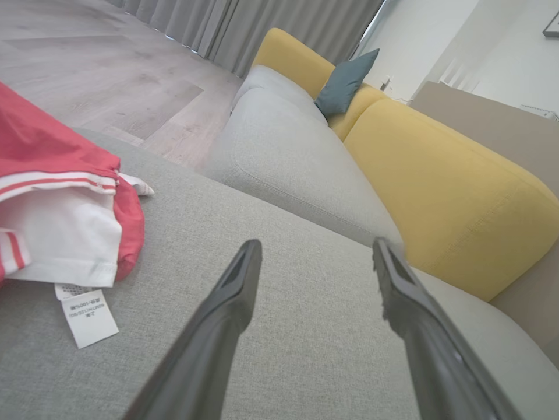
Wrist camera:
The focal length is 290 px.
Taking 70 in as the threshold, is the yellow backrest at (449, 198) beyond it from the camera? no
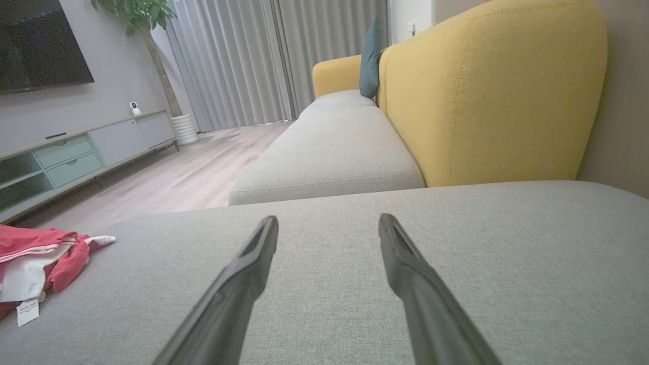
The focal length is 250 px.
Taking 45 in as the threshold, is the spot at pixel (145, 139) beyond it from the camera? yes
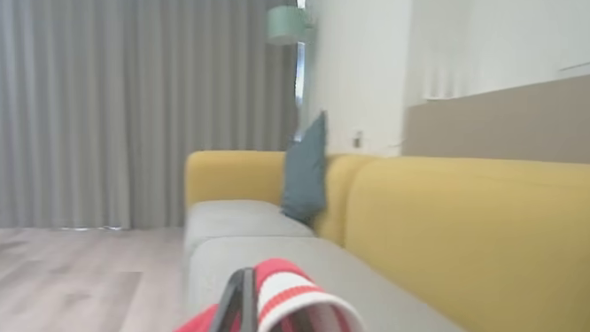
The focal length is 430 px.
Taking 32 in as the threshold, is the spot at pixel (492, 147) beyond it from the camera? yes
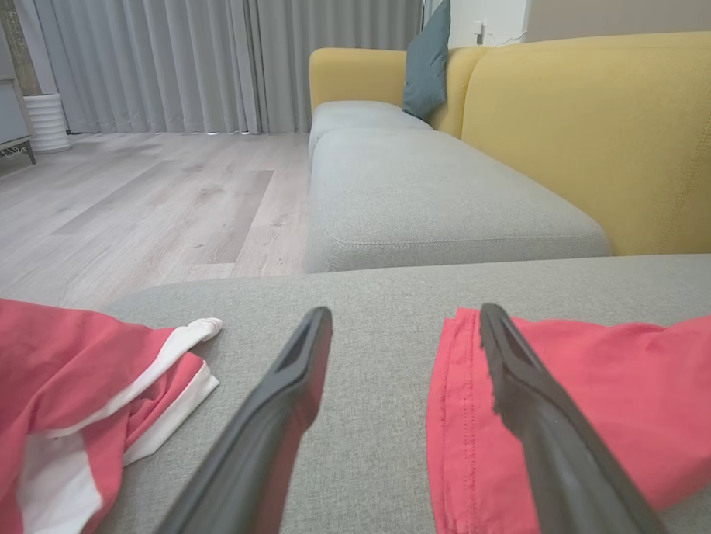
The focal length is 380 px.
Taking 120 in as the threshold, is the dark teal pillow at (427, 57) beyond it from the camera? no
